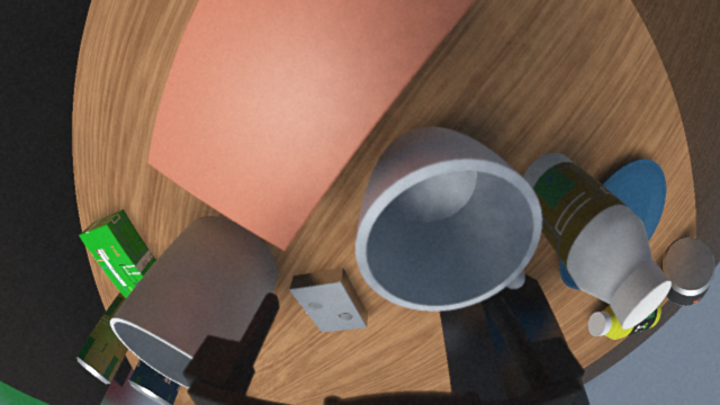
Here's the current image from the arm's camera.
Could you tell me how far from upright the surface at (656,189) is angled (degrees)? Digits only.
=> 58
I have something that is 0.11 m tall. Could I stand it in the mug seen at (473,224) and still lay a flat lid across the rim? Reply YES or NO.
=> NO.
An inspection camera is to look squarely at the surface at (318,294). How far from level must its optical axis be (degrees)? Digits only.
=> 90
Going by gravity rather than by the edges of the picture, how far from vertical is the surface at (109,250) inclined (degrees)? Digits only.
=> 90
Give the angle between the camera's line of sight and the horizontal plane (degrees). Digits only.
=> 59
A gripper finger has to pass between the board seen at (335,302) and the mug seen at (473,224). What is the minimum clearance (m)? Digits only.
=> 0.06
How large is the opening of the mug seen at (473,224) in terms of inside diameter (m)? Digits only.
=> 0.07
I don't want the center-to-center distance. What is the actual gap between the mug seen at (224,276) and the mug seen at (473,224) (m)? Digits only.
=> 0.09
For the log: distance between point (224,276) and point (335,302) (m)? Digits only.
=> 0.09
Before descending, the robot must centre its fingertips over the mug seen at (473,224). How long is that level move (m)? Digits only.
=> 0.04
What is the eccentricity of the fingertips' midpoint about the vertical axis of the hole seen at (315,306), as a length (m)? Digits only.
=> 0.09
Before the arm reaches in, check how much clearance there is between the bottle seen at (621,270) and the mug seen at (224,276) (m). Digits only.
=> 0.18
